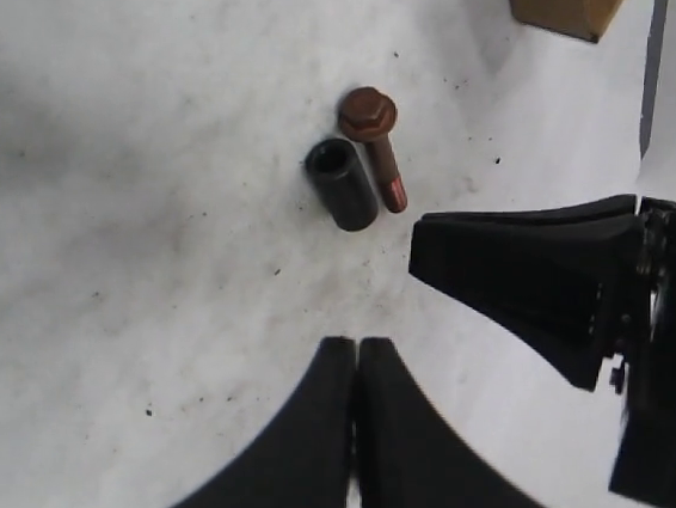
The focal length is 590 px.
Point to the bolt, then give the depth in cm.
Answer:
[374,158], 21.8 cm

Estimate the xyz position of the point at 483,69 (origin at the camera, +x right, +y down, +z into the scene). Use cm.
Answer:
(6.9, -8.8, 27.7)

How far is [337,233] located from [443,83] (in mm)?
82

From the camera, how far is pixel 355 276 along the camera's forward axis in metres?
0.264

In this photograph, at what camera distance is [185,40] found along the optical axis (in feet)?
0.463

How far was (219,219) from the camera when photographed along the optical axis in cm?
17.8

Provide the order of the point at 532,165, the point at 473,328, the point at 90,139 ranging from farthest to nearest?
1. the point at 473,328
2. the point at 532,165
3. the point at 90,139

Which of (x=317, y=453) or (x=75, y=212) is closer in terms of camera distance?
(x=317, y=453)

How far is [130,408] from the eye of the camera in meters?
0.183

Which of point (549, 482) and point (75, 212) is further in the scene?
point (549, 482)

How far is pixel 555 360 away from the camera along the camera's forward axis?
19.1 centimetres

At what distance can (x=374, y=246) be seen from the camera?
0.874 feet

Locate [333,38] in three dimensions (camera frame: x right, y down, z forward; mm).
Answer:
(-1, -68, 183)

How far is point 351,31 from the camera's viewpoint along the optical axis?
188 mm

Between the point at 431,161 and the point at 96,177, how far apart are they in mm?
172

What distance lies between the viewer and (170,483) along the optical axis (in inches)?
8.52

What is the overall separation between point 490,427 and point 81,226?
602 mm

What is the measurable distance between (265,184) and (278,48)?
4.3 centimetres
